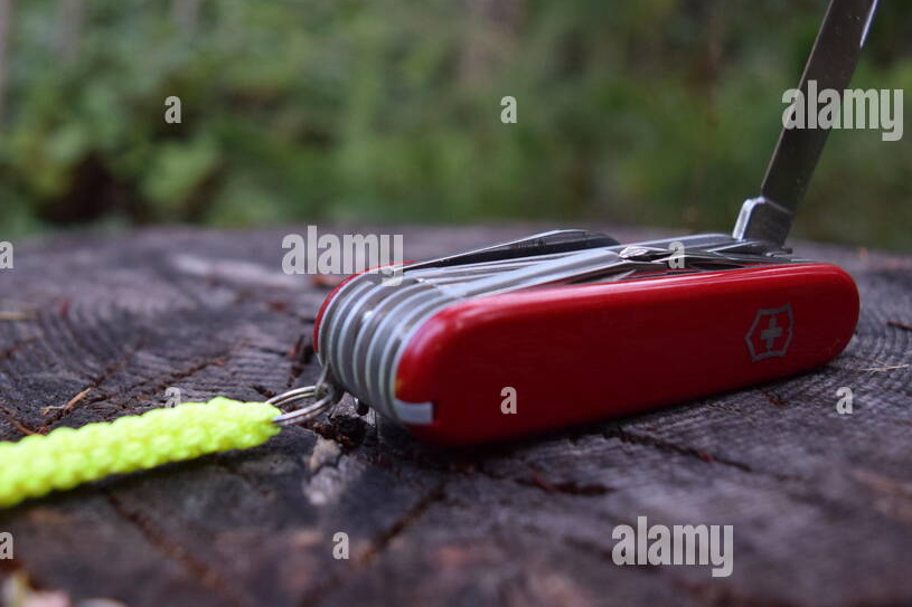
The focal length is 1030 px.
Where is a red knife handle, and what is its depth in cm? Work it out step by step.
Pixel: (617, 345)
Edge pixels: (394, 385), (856, 306)
Span in the image = √((856 − 394)² + (385 − 306)²) = 469 px
Real span ≈ 7.9 cm
Distance from the camera = focal length × real span ÷ span in the image = 1030 × 7.9 ÷ 469 = 17.3 cm
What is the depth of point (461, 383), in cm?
15.8
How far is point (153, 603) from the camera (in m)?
0.126
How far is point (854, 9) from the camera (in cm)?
22.4
